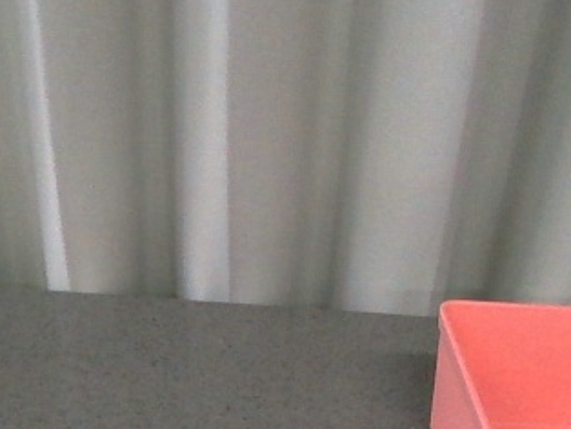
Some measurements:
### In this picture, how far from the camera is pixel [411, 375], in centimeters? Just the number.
63.0

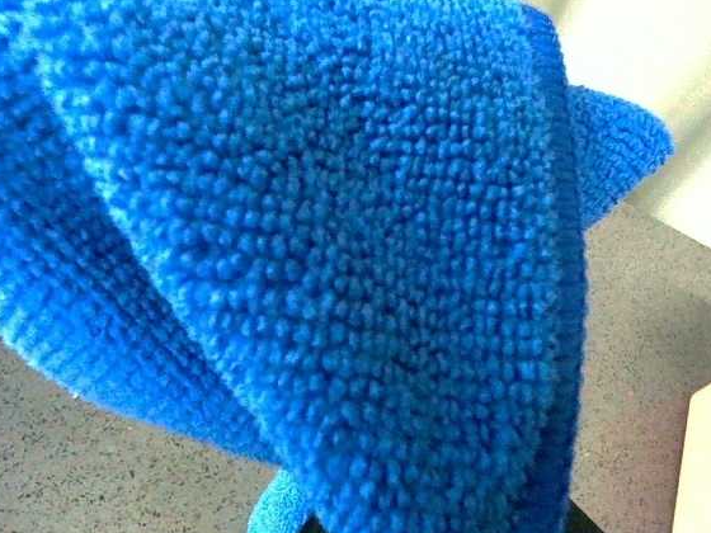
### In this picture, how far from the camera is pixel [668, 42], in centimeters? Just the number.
37.5

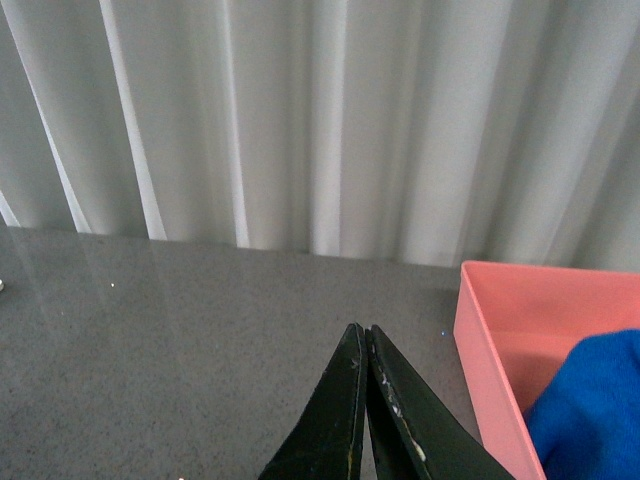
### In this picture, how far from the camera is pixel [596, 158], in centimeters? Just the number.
57.0

